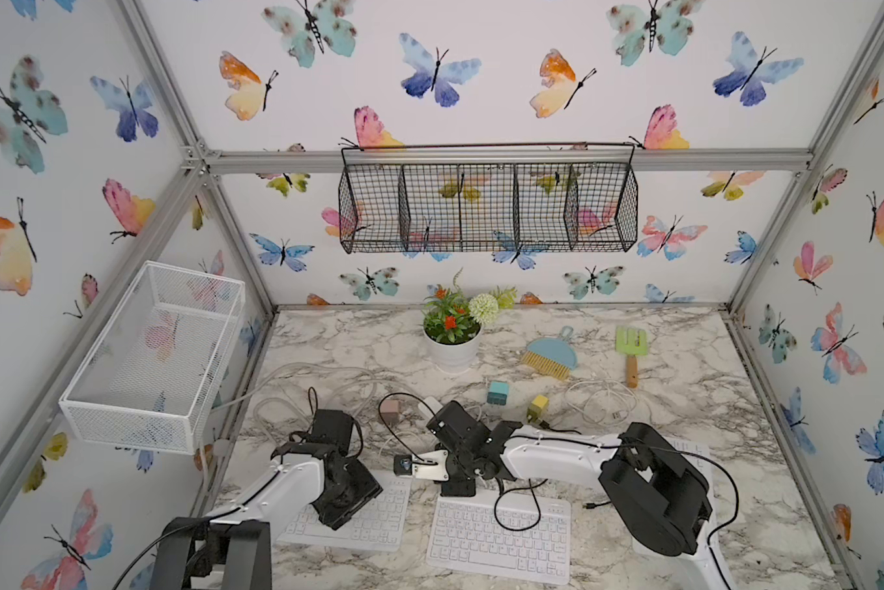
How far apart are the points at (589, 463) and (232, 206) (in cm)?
92.5
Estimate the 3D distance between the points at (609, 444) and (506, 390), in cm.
49.7
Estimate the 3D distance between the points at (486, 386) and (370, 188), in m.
0.476
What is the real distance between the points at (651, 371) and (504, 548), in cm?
51.9
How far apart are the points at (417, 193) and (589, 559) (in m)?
0.761
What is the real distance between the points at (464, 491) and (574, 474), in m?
0.299
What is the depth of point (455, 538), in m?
0.867
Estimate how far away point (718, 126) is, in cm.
92.9
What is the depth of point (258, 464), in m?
0.971
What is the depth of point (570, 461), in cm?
59.8
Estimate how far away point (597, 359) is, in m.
1.139
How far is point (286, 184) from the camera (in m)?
1.015
